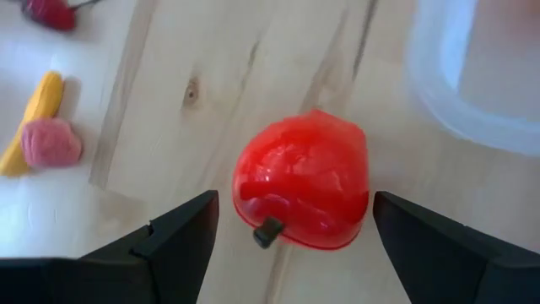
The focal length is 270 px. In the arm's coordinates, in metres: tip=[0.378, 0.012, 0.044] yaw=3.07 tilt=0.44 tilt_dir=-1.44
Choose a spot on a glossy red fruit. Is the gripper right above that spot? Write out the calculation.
Glossy red fruit: pixel (300, 177)
Going straight down, the gripper lands at: (297, 202)
Gap right in the picture ≈ 0.001 m
Gap up in the picture ≈ 0.009 m
Picture right, in the arm's axes = (cos(yaw), sin(yaw)) = (cos(3.07), sin(3.07)) = (-0.997, 0.072)
Picture up, in the arm's axes = (-sin(yaw), cos(yaw)) = (-0.072, -0.997)
Move = gap right · picture right + gap up · picture up = 0.001 · (-0.997, 0.072) + 0.009 · (-0.072, -0.997) = (-0.002, -0.009) m
New position = tip + move = (0.378, 0.012) + (-0.002, -0.009) = (0.376, 0.003) m
Distance to move = √((-0.002)² + (-0.009)²) = 0.009 m
Lined up (within 0.02 m)? 0.009 < 0.02, so yes
